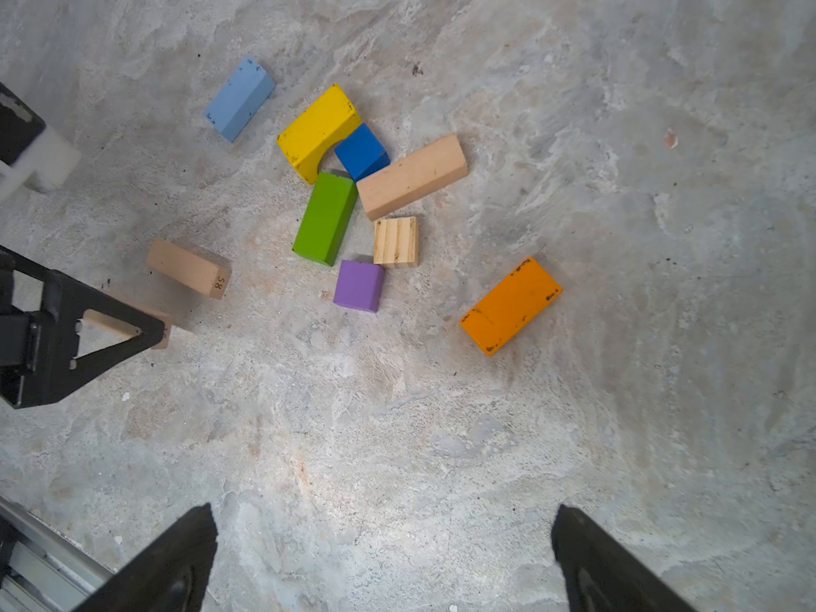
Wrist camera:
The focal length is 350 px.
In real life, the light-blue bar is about 6.1 cm long.
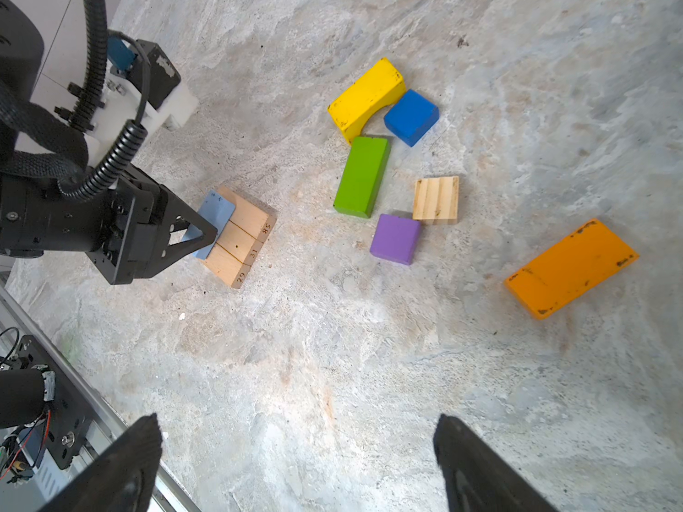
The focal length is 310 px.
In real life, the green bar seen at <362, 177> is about 6.3 cm long.
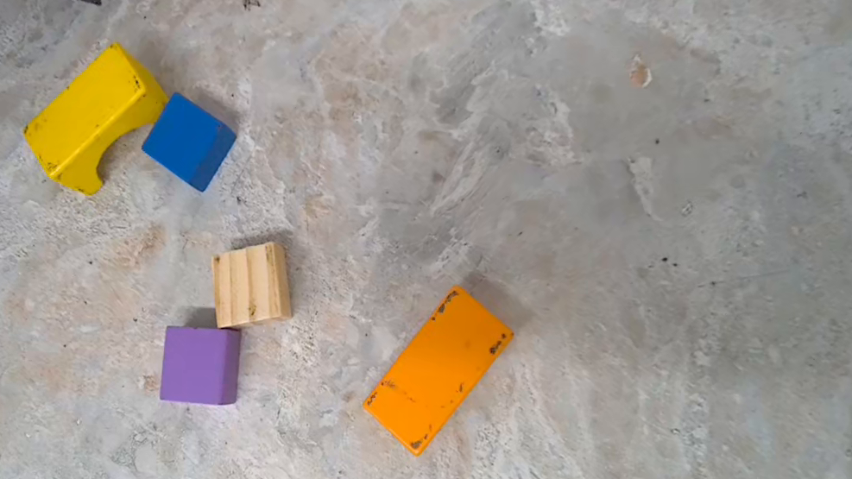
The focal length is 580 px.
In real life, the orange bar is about 5.8 cm long.
